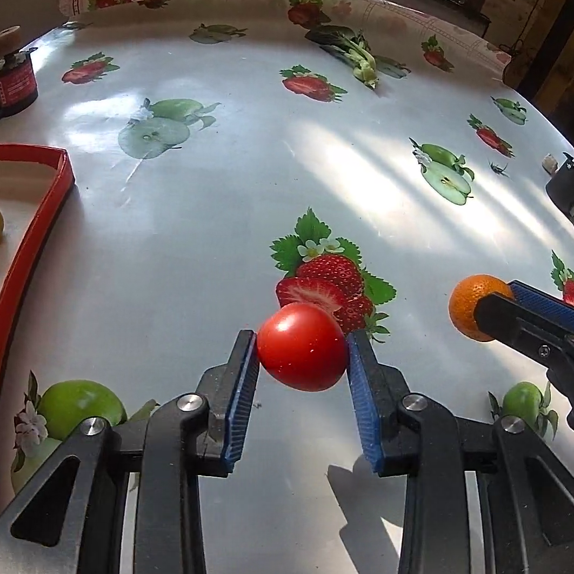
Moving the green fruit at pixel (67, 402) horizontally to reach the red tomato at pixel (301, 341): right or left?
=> Right.
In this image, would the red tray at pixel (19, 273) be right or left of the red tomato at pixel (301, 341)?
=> Left.
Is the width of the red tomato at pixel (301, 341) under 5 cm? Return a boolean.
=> True
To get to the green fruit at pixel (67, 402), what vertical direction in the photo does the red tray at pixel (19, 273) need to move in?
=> Down.
